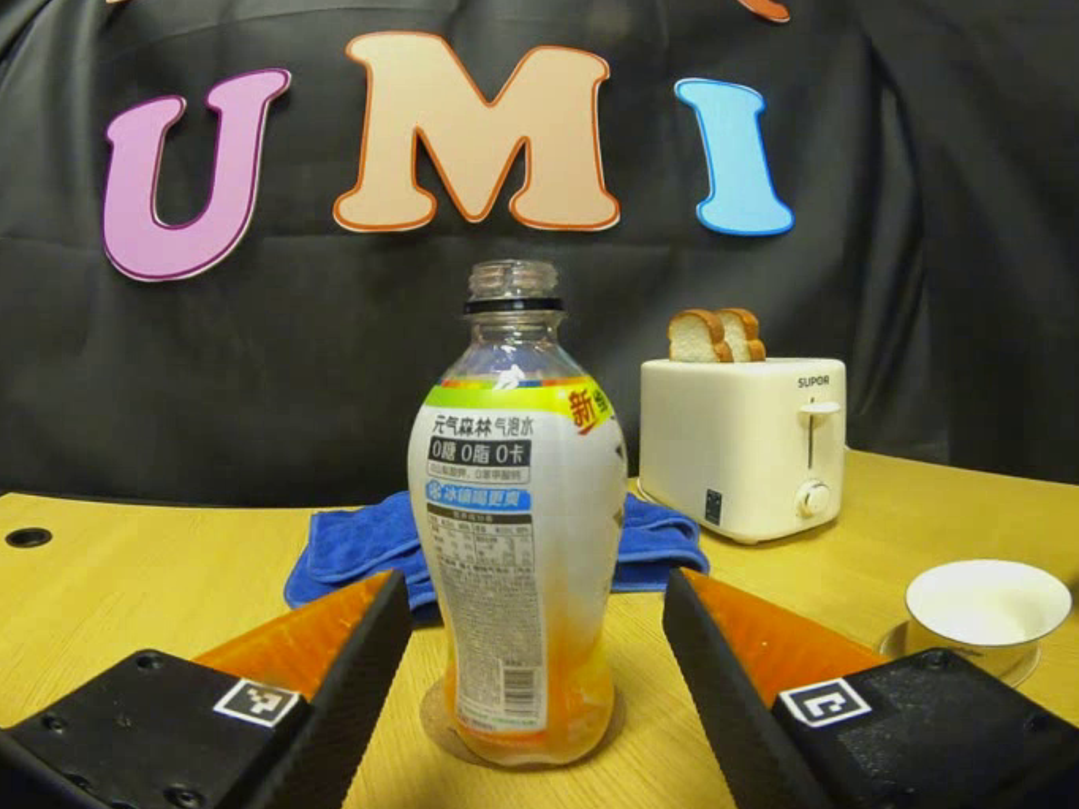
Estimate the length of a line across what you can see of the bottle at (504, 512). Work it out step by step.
Actual size ≈ 5.9 cm
Edge pixels: (413, 512), (624, 512)
Apparent size = 624 − 413 = 211 px
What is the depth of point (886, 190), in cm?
79.4
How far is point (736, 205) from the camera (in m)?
0.762
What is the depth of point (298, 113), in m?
0.591
